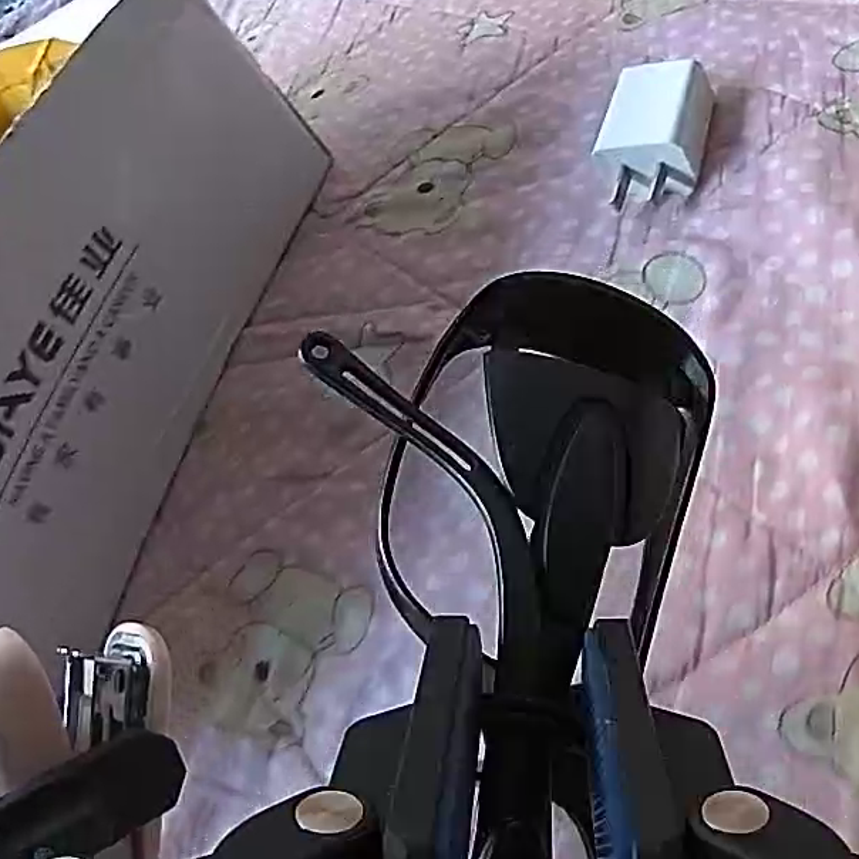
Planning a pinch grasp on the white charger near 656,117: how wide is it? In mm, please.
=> 34 millimetres, roughly.
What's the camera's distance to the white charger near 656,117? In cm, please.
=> About 26.2 centimetres from the camera.
